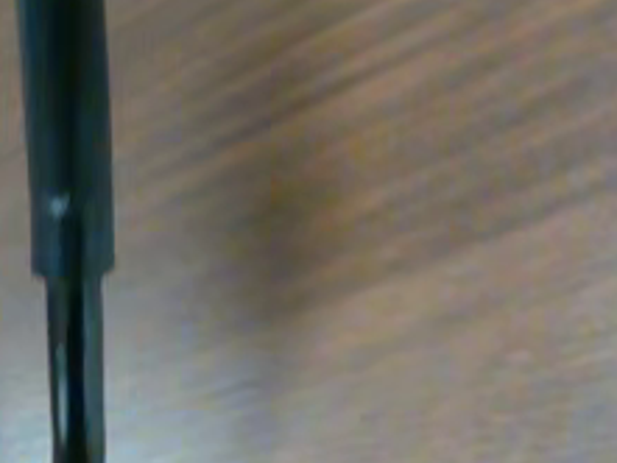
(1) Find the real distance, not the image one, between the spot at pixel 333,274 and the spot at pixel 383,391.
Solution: 1.4 cm
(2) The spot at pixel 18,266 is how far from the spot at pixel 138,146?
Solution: 2.5 cm
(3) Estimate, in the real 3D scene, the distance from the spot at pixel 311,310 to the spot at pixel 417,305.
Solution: 1.2 cm
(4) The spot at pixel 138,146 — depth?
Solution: 10.6 cm
